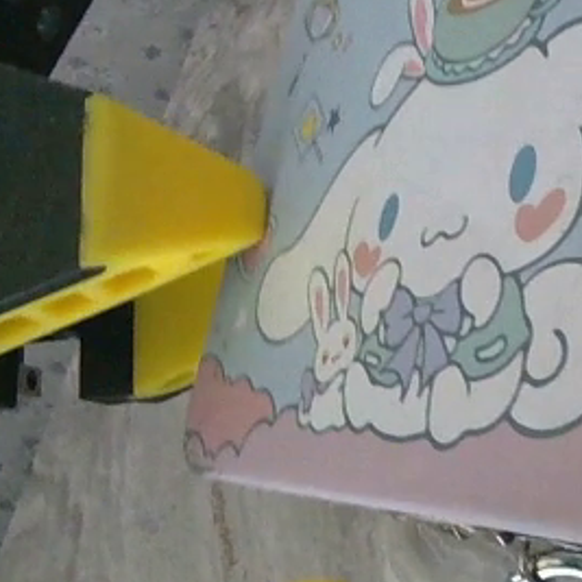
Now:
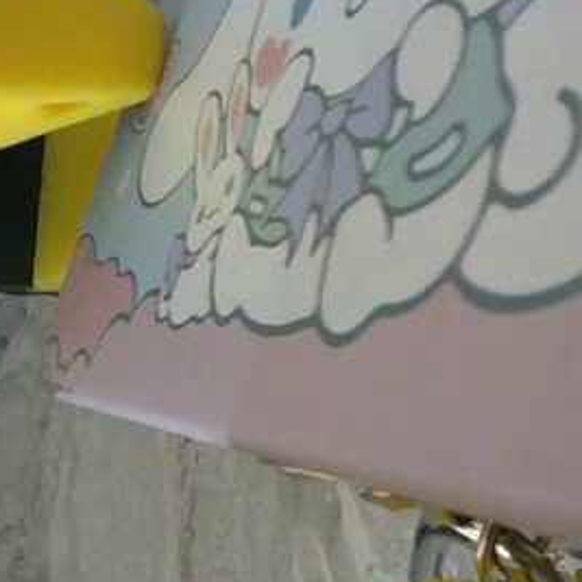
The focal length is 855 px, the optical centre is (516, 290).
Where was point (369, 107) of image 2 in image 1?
[446, 311]
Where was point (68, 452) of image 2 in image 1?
out of view
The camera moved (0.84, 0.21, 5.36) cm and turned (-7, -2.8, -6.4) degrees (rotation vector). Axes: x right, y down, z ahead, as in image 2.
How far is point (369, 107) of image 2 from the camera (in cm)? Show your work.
Same point in image 1: (446, 311)
Lens distortion: small
With the camera's turn undone = (446, 311) rotated by (7, 2.8, 6.4) degrees = (492, 201)
Shift in x = 492 − 369 = 123 px
Pixels from centre = 492 − 516 = -24 px
Depth = (focal length × move right − pixels from centre × move ahead) ÷ shift = (855 × 0.84 − (-24) × 5.36) ÷ 123 = (718.2 − (-128.64)) ÷ 123 = 846.84 ÷ 123 = 6.9 cm
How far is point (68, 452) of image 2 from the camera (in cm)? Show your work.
Same point in image 1: out of view, so can't triangulate
Depth by eye ≈ 38.2 cm
